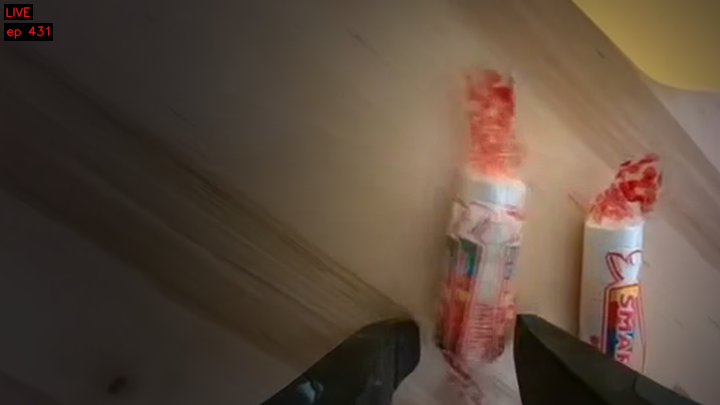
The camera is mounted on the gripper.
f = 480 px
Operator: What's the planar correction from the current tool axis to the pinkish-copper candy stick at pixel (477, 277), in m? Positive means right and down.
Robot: (+0.001, -0.018)
